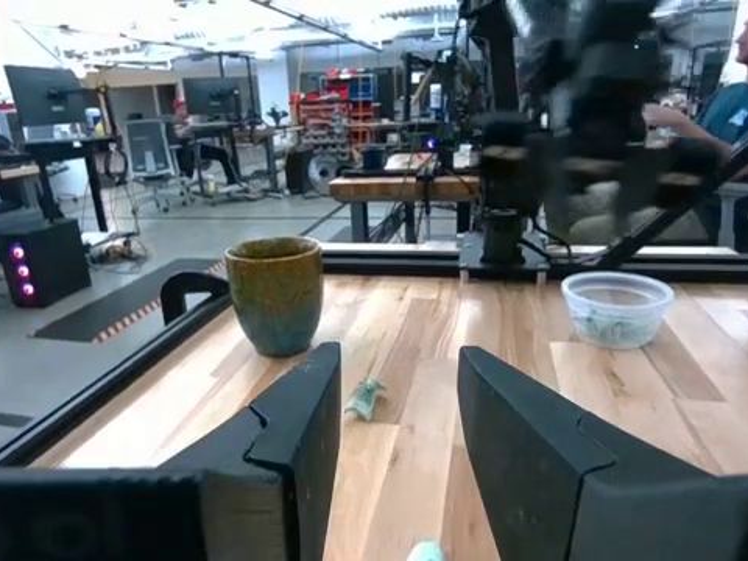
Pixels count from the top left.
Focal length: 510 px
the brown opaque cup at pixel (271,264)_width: 0.092 meters
